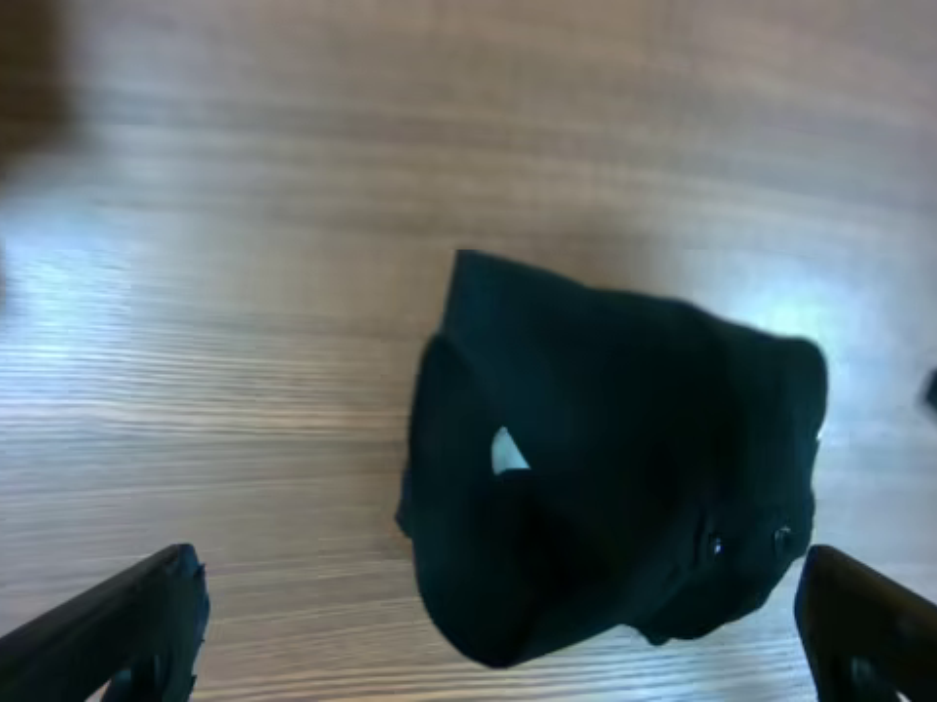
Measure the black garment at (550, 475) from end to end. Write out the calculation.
True span ≈ 20.1 cm
Edges: (410, 441), (809, 538)
Span in pixels = √((809 - 410)² + (538 - 441)²) = 411 px
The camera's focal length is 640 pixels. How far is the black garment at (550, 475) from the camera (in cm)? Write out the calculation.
Distance = focal length · true span / span in pixels = 640 · 20.1 / 411 = 31.3 cm
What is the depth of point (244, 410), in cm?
29.5
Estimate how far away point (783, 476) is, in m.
0.296
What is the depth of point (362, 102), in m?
0.300
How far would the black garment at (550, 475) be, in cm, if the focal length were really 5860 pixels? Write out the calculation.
Distance = focal length · true span / span in pixels = 5860 · 20.1 / 411 = 286.6 cm
